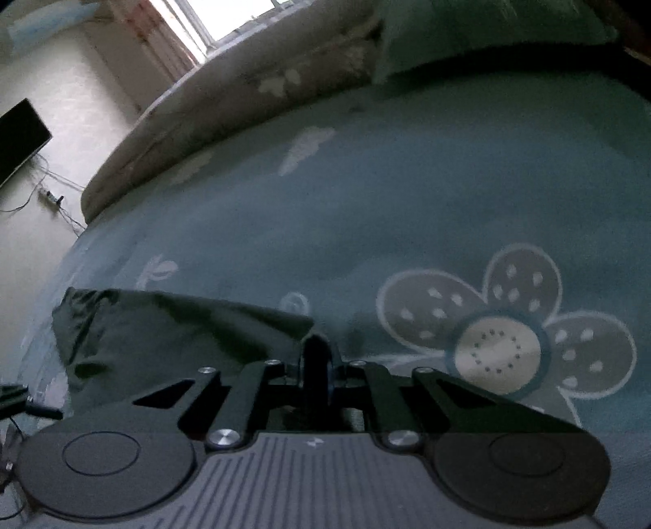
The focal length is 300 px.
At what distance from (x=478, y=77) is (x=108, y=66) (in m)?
3.162

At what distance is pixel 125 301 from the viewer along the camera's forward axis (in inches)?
14.50

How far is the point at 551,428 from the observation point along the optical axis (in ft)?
0.153

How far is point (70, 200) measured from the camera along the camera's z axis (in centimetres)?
167.5

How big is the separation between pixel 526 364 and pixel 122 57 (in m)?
3.279

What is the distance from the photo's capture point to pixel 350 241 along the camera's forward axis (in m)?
0.234

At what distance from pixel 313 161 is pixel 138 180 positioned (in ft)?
2.951

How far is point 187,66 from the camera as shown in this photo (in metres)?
2.003

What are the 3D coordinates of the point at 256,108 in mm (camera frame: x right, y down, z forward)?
(-140, -407, 640)

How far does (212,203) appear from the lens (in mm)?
429

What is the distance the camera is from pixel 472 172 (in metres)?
0.219

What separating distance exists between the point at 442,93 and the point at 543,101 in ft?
0.487

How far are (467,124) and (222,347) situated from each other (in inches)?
12.73

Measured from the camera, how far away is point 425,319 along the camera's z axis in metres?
0.164

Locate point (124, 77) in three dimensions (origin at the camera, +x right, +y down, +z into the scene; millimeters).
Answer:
(-1785, -1876, 1970)

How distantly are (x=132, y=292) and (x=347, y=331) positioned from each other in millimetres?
336

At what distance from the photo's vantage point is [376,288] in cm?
19.4

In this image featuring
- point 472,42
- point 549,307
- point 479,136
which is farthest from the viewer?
point 472,42

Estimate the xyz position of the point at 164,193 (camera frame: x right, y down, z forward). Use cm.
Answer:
(-36.1, -20.1, 64.6)

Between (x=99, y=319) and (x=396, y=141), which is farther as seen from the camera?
(x=99, y=319)

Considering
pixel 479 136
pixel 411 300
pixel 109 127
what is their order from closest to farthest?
pixel 411 300 < pixel 479 136 < pixel 109 127

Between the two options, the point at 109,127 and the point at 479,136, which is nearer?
the point at 479,136

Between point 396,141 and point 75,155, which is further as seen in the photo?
point 75,155
